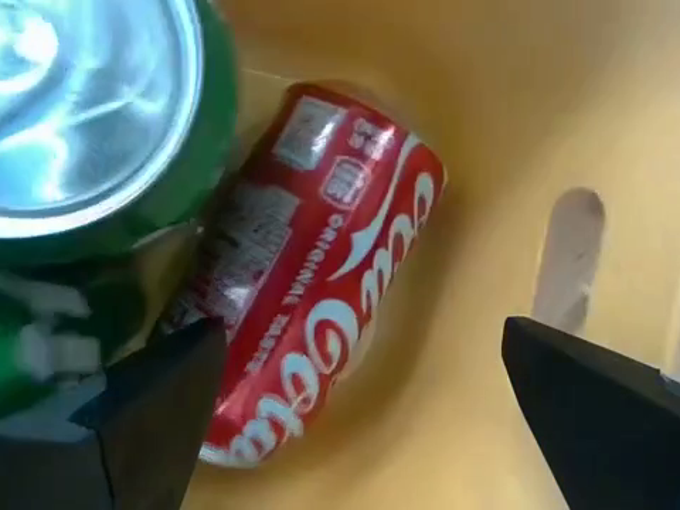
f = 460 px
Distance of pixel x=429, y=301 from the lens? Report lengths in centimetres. 17.8
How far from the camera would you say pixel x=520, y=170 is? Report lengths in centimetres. 14.4
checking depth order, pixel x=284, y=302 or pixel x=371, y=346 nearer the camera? pixel x=284, y=302
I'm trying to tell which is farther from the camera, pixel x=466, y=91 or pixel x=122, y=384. pixel x=466, y=91
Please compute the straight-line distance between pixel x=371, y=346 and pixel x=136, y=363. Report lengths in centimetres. 12.7
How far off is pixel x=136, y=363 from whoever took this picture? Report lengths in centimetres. 7.7
